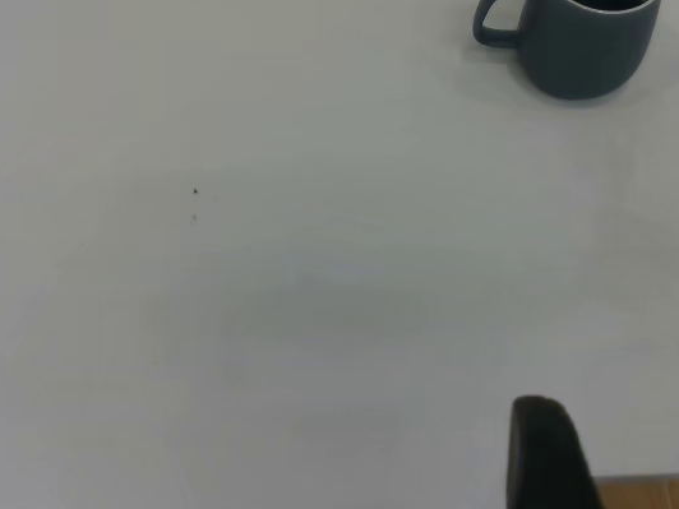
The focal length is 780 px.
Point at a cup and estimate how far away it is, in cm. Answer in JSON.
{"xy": [581, 40], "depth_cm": 52.5}
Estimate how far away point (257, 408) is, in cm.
47.7
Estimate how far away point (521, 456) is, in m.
0.107
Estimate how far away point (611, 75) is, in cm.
55.6
